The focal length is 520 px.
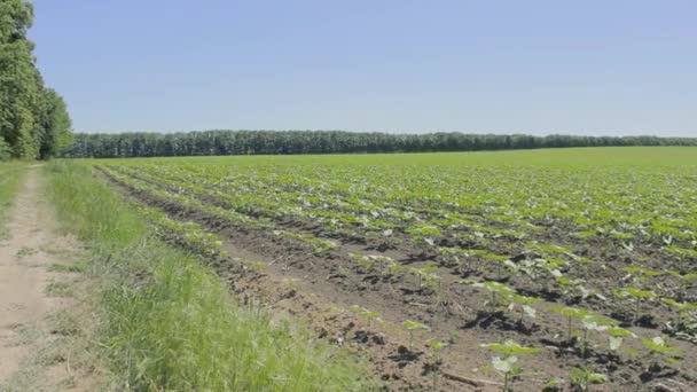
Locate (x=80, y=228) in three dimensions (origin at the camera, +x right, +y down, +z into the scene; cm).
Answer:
(-542, 66, 1046)

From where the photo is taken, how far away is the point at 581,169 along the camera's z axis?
38.0 m

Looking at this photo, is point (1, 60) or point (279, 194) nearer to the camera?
point (279, 194)

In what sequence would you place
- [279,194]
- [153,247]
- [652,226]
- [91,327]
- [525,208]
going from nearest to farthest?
1. [91,327]
2. [153,247]
3. [652,226]
4. [525,208]
5. [279,194]

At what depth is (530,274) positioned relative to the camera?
674cm

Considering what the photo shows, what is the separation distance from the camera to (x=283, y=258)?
874 centimetres

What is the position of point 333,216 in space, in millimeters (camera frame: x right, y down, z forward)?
(-353, 458, 11805)

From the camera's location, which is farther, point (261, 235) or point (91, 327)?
point (261, 235)

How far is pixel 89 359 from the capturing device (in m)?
4.56

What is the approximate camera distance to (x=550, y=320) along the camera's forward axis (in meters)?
5.47

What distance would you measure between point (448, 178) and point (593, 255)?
1744cm

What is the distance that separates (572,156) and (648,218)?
2389 inches

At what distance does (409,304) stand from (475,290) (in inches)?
37.5

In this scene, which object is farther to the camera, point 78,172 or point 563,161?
point 563,161

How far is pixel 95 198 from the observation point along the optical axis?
1392cm

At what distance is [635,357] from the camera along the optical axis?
4523 millimetres

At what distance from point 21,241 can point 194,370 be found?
7.84m

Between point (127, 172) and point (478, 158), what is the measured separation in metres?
39.7

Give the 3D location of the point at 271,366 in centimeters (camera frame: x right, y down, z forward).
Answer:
(-58, 127, 385)

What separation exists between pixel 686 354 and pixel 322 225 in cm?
761

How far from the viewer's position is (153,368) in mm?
4082

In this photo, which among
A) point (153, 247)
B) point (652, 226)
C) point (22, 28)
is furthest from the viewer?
point (22, 28)

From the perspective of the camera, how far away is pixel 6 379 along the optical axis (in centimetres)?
416
